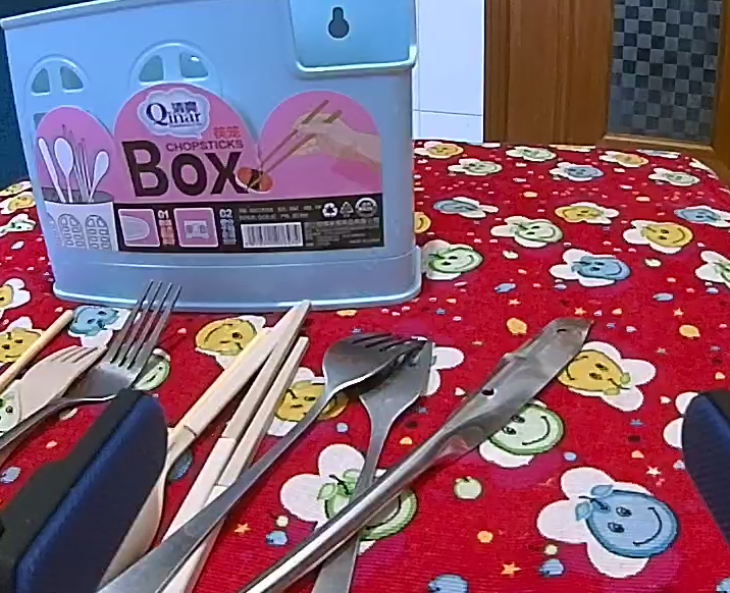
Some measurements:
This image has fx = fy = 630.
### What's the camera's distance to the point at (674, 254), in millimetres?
302mm

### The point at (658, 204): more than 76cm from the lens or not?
no

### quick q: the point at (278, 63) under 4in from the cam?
no

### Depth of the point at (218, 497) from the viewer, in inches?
6.9in

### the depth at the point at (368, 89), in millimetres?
236mm

